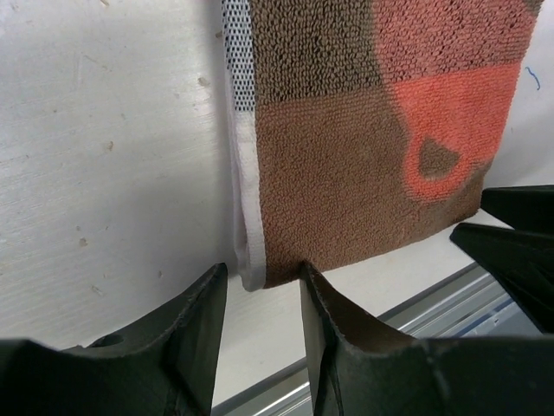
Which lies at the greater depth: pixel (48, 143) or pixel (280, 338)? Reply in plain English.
As for pixel (48, 143) and pixel (280, 338), the farther away is pixel (280, 338).
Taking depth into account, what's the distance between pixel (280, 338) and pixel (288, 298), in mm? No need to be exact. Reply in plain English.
Pixel (288, 298) lies at a distance from pixel (280, 338) of about 30 millimetres.
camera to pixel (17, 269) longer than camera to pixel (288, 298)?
no
